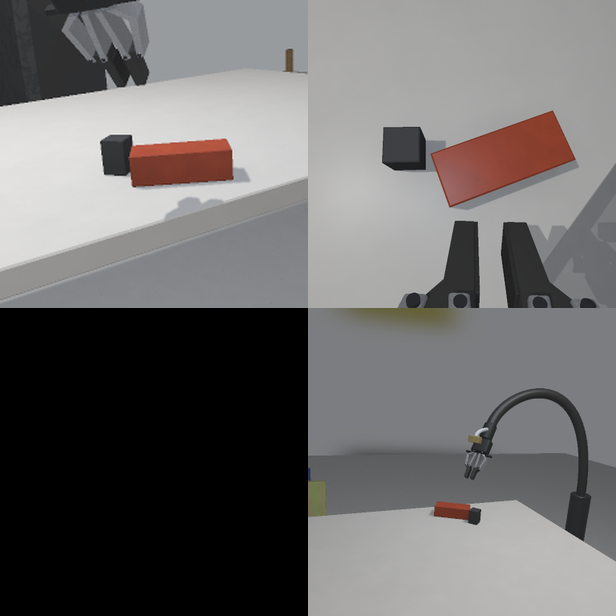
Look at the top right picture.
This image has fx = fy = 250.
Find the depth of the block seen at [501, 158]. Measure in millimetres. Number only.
228
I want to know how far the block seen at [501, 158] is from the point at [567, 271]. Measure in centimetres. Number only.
85.5
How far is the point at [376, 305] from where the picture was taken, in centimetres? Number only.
23.6
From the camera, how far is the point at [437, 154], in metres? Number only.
0.227
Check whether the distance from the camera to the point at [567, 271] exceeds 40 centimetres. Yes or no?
yes
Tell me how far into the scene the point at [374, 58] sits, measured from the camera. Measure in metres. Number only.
0.287
